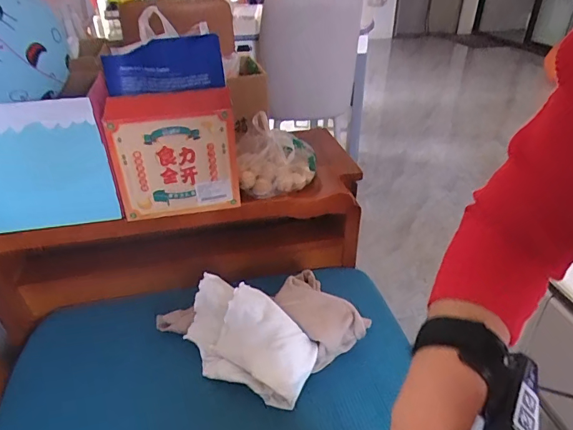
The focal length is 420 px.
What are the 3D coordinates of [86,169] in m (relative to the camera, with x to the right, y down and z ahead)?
(-0.360, -0.083, 0.766)

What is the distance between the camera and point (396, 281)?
1604 millimetres

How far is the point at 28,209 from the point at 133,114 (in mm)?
288

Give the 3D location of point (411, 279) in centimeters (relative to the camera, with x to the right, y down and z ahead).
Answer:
(46.3, 23.9, 157.2)

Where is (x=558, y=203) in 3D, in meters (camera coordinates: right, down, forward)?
(0.213, -0.009, 0.332)

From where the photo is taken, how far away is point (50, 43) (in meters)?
0.70

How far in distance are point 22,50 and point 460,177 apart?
2110 millimetres

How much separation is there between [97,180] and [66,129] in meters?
0.10

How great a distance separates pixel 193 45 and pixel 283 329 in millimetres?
517

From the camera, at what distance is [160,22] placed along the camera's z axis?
0.88m

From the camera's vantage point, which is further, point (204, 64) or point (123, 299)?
point (123, 299)

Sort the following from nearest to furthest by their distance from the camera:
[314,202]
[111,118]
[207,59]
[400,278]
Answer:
1. [111,118]
2. [207,59]
3. [314,202]
4. [400,278]

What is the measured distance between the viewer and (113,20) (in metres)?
2.02

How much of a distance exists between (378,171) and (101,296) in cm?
176.3

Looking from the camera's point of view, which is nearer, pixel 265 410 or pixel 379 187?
pixel 265 410

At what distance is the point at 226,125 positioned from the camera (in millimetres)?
792

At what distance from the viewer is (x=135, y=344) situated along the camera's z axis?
816mm

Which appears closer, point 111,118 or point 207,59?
point 111,118

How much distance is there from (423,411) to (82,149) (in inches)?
27.44

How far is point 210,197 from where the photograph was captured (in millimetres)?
850

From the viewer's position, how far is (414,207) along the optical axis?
201.1cm

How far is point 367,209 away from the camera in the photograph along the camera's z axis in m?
2.08

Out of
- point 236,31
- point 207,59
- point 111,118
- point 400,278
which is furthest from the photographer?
point 236,31
